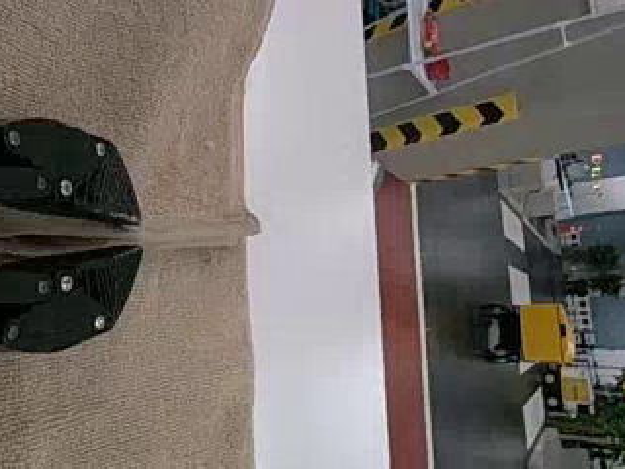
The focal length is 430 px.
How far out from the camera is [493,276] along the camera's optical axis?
530.9 cm

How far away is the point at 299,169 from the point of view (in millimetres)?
373

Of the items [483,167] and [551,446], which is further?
[551,446]

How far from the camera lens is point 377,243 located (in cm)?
251.4

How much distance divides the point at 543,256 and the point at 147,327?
1170.3 cm

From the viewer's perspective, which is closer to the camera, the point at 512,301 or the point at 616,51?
the point at 616,51

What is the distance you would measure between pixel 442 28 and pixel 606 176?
13230 millimetres

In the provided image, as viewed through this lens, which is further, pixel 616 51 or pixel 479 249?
pixel 479 249

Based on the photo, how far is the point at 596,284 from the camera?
1340.9 centimetres

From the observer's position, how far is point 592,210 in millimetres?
12940

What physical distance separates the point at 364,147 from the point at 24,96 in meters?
0.37

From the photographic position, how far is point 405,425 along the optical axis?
8.415 ft

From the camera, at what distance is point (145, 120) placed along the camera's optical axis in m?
0.22

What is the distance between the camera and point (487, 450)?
13.527 feet

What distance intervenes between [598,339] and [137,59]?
16.24 m

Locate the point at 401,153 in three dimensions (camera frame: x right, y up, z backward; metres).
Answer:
(0.492, 0.455, -2.411)

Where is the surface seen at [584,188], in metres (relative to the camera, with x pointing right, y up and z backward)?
(7.961, 1.351, -12.912)

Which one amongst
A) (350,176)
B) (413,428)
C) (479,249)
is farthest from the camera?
(479,249)

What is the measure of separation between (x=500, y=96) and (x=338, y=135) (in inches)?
70.90

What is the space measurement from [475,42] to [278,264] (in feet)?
6.99

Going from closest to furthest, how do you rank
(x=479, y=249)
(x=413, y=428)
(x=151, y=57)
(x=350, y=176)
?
(x=151, y=57)
(x=350, y=176)
(x=413, y=428)
(x=479, y=249)

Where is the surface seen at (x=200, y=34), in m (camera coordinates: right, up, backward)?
(-0.068, 0.122, -0.252)

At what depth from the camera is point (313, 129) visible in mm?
401
